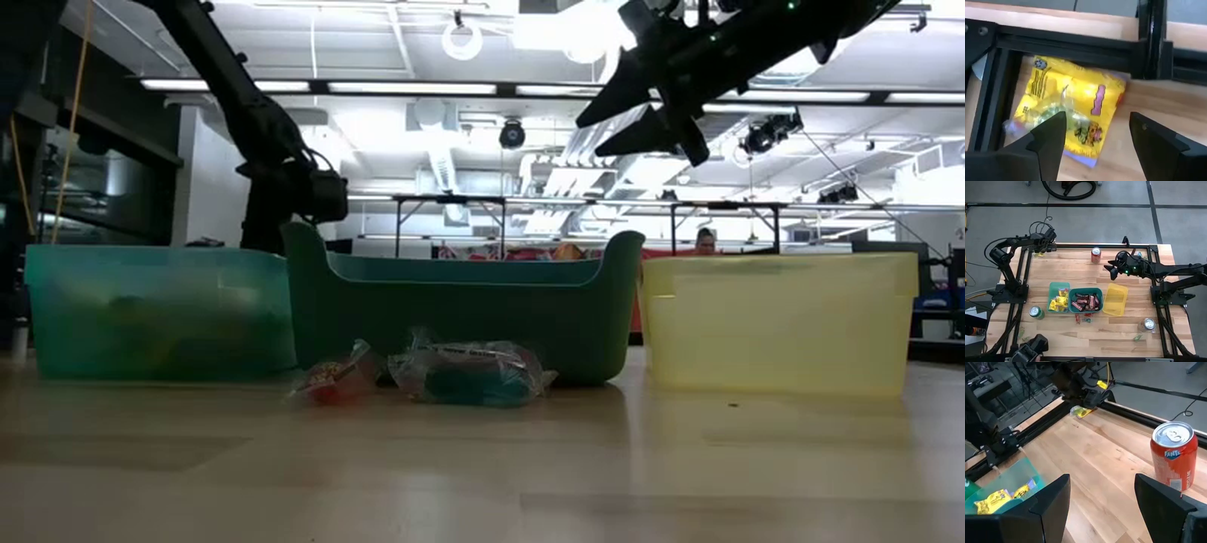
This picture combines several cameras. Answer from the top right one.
(1) Should the jaws be shifted right to match up with the yellow candy packet seen at column 1073, row 105? True or false?
Solution: False
(2) How far ahead of the fingertips is the yellow candy packet seen at column 1073, row 105, measured along the gripper's pointing direction? Tell me briefly.
Solution: 0.8 in forward.
